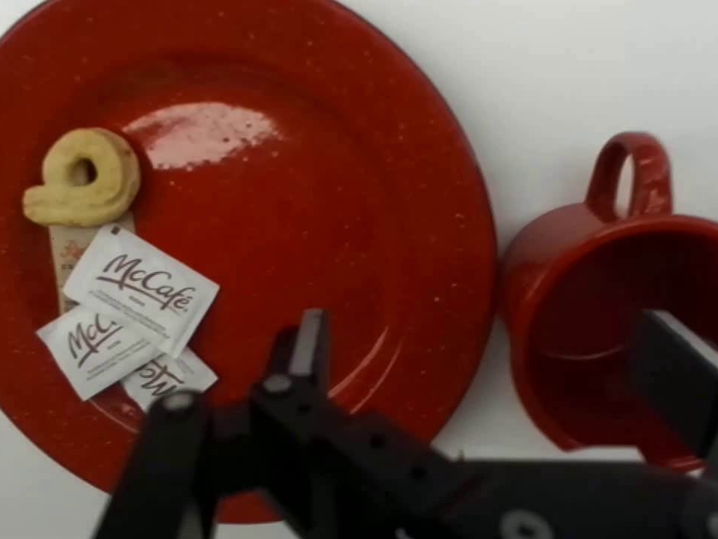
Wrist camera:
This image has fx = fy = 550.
Query: What's the range from the camera to the red cup seen at <605, 292>? (Unit: cm)
Result: 25.0
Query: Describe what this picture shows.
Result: A dark gripper hovers over a white surface with a red plate holding paper packets and a loop-shaped snack, next to a red mug.
Query: So how far away from us is the spot at pixel <301, 75> in this picture? (Unit: cm)
Result: 24.0
Query: Which of these two is further from the camera: the spot at pixel <700, 496>, the red plate seen at <313, 225>?
Result: red plate seen at <313, 225>
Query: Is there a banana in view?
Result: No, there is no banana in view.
Query: What is the Euclidean distance between the spot at pixel <287, 314> and the spot at pixel <301, 75>? (Unit: cm)
Result: 11.4
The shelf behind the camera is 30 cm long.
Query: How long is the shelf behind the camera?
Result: 30 cm
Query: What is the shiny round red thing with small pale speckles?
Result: A plate
